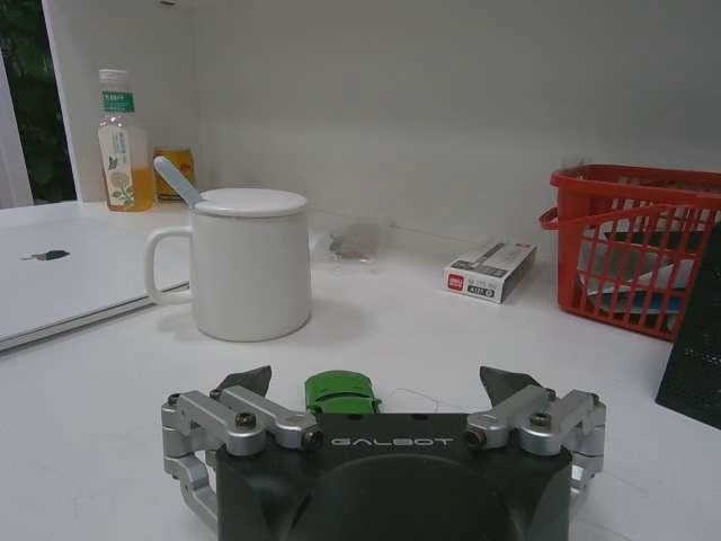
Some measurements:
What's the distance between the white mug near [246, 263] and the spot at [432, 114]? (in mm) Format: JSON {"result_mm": 390}
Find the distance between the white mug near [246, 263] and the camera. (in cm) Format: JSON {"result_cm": 29.7}
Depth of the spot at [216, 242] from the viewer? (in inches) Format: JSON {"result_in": 11.5}
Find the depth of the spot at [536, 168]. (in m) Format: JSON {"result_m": 0.520}
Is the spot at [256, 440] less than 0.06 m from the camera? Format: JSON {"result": false}
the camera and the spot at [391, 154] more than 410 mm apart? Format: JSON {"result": true}
